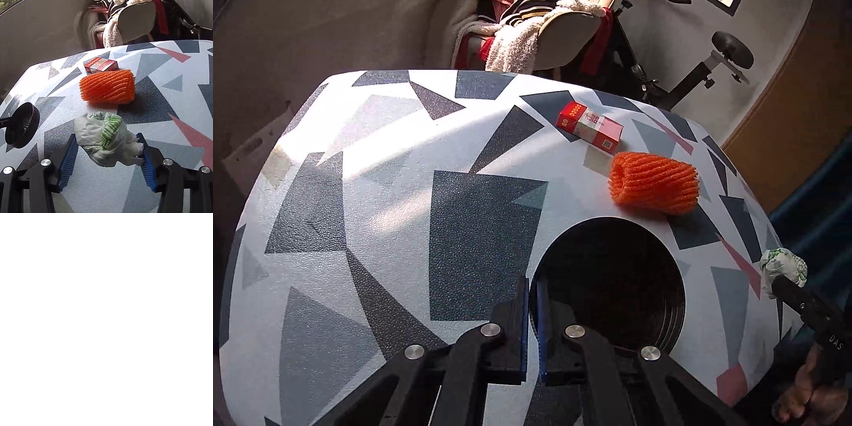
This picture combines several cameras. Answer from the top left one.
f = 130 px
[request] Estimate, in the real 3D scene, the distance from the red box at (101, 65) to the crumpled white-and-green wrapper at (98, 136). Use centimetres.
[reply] About 29.7 centimetres
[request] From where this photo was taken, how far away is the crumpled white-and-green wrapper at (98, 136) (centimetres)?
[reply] About 10.5 centimetres
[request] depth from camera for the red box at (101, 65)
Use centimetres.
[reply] About 36.6 centimetres
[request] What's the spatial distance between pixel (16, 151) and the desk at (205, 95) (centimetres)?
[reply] About 45.3 centimetres
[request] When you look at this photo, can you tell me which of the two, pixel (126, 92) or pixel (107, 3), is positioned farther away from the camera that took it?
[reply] Pixel (107, 3)
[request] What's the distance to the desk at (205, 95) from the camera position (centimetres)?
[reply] About 22.4 centimetres
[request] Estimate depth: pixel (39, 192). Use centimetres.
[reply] About 5.0 centimetres
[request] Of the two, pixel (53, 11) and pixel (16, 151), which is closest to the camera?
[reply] Pixel (16, 151)
